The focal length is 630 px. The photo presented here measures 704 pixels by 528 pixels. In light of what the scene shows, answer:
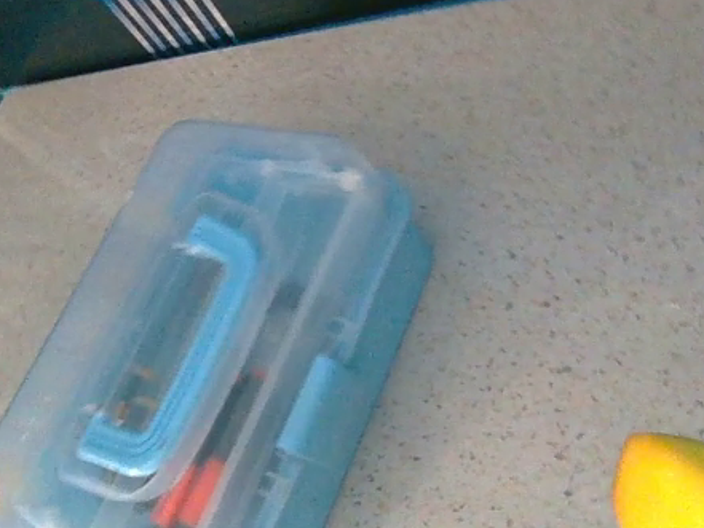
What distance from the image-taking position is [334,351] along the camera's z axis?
1.016ft

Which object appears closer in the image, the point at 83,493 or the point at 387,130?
the point at 83,493

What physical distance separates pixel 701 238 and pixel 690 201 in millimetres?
23

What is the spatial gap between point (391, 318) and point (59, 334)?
18.4 cm

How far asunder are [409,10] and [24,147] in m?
0.463

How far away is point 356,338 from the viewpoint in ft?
1.041

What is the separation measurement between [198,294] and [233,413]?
6.0cm

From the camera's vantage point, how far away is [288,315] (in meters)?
0.305

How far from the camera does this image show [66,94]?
697mm

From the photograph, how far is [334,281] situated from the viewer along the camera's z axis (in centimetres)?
31.0

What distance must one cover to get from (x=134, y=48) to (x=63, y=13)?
82 millimetres

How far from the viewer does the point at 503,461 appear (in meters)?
0.332

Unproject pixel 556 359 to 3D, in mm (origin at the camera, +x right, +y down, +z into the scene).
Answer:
(107, 50, 344)

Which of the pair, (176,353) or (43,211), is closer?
(176,353)

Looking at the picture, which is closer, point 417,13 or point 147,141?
point 417,13

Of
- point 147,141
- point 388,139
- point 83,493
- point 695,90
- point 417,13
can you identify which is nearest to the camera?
point 83,493

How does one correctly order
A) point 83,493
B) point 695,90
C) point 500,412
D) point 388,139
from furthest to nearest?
point 388,139, point 695,90, point 500,412, point 83,493

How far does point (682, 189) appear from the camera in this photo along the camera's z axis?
356mm

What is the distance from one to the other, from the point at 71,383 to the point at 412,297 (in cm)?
19.7

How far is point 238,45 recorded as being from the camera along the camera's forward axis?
619 millimetres

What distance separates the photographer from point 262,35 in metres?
0.601

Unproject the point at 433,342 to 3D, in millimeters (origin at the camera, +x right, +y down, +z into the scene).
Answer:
(47, 46, 376)

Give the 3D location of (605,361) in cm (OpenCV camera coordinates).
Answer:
(12.9, 4.9, 33.4)
